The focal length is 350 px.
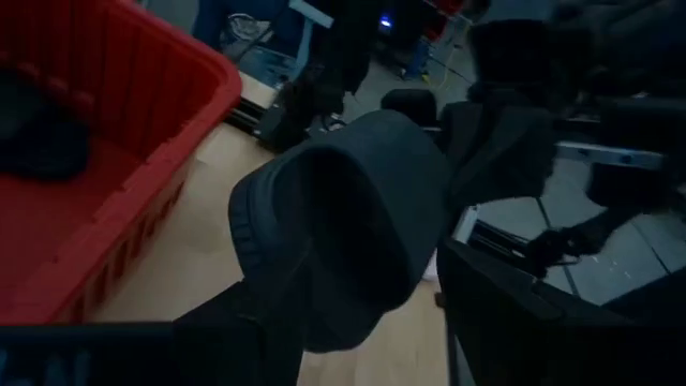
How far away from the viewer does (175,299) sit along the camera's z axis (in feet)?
1.31

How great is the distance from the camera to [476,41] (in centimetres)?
24.7

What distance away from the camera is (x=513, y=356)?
67 millimetres

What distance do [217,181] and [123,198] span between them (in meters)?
0.31

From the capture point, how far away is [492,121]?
22.7 centimetres

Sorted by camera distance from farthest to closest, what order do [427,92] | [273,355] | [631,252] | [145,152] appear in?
[631,252], [145,152], [427,92], [273,355]

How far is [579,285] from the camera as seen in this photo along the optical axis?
257.9 centimetres

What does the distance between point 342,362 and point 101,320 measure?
0.28 metres

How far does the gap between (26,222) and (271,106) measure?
16.30 inches

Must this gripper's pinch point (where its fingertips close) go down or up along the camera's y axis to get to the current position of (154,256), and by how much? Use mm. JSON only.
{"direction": "down", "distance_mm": 54}

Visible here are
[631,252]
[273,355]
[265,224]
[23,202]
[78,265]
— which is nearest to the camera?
[273,355]

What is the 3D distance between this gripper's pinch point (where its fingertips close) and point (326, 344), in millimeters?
52

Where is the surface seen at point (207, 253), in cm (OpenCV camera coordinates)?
(-18.1, 7.5, 45.4)

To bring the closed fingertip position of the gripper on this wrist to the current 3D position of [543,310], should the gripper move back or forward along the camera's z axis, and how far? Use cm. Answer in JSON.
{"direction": "back", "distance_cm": 4.8}

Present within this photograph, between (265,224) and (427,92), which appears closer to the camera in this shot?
(265,224)

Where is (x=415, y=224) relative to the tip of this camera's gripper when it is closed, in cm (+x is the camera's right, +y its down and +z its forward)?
(2.3, -0.6, 5.6)

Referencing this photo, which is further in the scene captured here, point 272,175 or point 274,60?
point 274,60

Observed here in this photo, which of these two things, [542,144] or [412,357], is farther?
[412,357]

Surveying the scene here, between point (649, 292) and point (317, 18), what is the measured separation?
218.8 centimetres

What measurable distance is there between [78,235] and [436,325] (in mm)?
503

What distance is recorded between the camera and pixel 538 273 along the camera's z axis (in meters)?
0.80

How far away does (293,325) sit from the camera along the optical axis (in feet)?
0.26

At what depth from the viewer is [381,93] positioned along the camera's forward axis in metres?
3.23

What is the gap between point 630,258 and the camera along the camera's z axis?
3.38 m

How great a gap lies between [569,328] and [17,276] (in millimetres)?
456

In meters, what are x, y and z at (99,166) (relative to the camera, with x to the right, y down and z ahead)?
(-0.320, -0.039, 0.446)

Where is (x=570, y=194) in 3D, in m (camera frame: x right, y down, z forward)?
(2.482, -0.020, 3.790)
